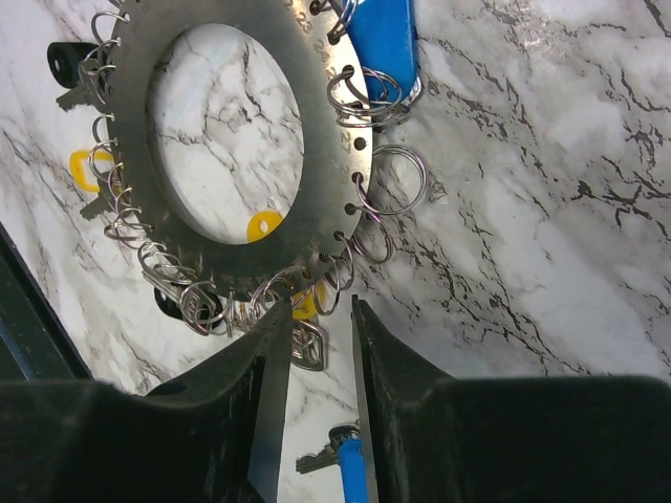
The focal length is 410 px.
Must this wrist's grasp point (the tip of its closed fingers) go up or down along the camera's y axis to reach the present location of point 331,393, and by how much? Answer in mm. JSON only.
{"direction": "down", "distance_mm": 43}

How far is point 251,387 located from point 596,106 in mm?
114

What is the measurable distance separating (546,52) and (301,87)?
0.251 ft

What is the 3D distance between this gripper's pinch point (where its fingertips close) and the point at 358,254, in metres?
0.026

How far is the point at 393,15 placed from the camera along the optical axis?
125 millimetres

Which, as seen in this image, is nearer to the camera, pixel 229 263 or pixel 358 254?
pixel 358 254

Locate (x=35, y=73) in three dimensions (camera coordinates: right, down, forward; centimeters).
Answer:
(-17.0, -10.1, 22.9)

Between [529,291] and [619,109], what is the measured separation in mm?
57

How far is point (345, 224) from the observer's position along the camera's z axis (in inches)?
5.94

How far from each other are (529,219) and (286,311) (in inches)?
3.20

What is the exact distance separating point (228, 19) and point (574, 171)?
13.0 centimetres

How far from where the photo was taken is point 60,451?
3.1cm

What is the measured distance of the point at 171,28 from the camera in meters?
0.164

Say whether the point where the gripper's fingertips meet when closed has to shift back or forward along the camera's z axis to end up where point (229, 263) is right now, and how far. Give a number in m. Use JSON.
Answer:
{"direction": "forward", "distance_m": 0.037}

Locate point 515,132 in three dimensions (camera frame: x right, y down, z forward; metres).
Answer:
(0.053, -0.036, 0.122)

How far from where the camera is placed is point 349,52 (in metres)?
0.130

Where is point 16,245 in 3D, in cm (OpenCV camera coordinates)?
(-23.2, -0.6, 29.3)

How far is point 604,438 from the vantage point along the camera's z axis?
0.031 meters

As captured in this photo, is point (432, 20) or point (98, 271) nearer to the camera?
point (432, 20)

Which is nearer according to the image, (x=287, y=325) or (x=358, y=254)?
(x=287, y=325)

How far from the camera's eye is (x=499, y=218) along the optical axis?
0.130 meters

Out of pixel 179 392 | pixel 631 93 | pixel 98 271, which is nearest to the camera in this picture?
pixel 179 392

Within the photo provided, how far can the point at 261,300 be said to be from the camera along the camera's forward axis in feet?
0.595

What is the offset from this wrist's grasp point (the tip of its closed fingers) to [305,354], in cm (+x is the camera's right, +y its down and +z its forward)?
(-0.8, 2.5, 3.3)

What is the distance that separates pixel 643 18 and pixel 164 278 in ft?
0.698

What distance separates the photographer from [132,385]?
0.867ft

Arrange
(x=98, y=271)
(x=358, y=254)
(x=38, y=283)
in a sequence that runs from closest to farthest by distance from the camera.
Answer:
(x=358, y=254)
(x=98, y=271)
(x=38, y=283)
